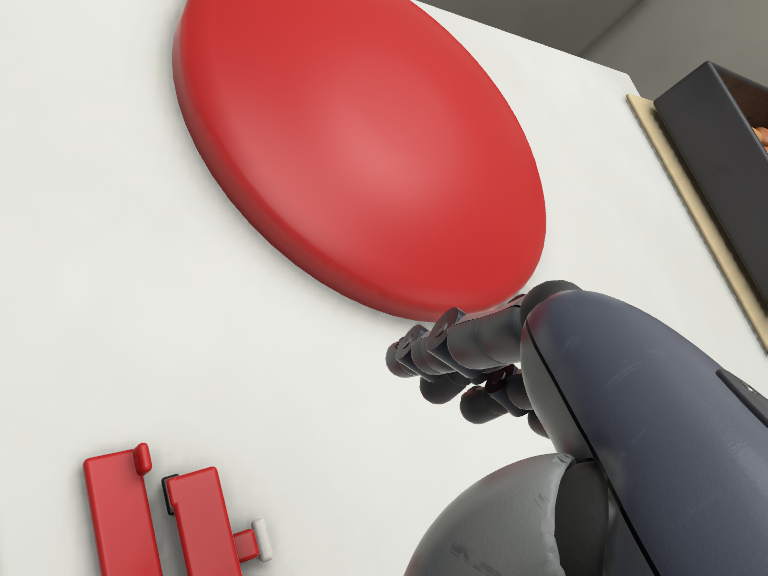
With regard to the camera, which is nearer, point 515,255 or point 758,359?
point 515,255

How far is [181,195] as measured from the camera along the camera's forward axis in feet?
1.436

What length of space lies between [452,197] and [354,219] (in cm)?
12.4

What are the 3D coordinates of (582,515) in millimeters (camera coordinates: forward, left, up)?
(89, -29, -33)

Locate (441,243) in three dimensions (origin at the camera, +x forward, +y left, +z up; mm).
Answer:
(524, -49, 38)

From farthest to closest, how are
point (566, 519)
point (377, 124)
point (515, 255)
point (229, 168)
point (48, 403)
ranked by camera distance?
point (515, 255) > point (377, 124) > point (229, 168) > point (48, 403) > point (566, 519)

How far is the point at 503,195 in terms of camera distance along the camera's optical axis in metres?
0.614

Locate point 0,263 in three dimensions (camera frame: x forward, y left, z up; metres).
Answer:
(0.347, 0.215, 0.014)

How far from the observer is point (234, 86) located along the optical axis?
0.467 meters

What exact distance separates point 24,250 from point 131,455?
0.136 m

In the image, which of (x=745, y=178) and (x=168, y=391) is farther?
(x=745, y=178)

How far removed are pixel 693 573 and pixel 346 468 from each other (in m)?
0.359

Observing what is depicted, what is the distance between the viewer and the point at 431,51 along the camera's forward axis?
661 mm

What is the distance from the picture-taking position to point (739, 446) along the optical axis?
83mm

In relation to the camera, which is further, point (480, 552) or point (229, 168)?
point (229, 168)

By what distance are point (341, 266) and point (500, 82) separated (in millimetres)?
463

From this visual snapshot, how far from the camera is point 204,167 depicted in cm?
46.1

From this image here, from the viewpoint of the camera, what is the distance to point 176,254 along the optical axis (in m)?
0.414

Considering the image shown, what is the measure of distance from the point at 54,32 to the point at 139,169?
0.391 ft

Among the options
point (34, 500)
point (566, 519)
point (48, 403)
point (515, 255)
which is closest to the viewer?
point (566, 519)

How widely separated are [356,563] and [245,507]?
0.081m

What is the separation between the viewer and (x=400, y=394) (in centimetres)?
47.0

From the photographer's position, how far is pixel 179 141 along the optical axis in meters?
0.458
